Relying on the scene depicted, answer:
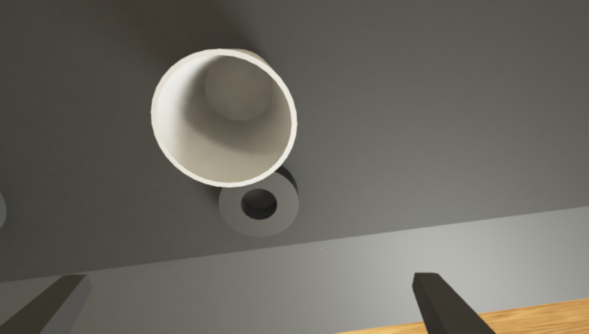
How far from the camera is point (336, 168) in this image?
13.14 inches

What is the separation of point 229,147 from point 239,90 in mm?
52

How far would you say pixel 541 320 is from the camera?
1.301 metres

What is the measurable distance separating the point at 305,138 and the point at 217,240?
5.36 inches

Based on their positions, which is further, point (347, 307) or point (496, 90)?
point (347, 307)

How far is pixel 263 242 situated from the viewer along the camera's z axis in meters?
0.366

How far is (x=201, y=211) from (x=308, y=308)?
167 millimetres

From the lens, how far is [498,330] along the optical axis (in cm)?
131.4

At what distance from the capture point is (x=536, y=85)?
308 millimetres

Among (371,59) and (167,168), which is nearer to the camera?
(371,59)

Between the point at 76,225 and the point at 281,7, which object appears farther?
the point at 76,225

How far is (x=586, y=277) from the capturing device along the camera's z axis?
0.405 m

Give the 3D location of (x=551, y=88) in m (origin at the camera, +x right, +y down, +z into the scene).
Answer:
(0.215, -0.065, 0.309)

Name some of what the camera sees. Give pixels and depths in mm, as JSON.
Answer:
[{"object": "cup", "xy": [224, 117], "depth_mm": 304}]

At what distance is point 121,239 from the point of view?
1.177ft

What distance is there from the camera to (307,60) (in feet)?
0.956

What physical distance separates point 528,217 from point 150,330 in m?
0.418

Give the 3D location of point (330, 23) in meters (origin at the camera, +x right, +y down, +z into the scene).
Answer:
(0.028, -0.108, 0.280)
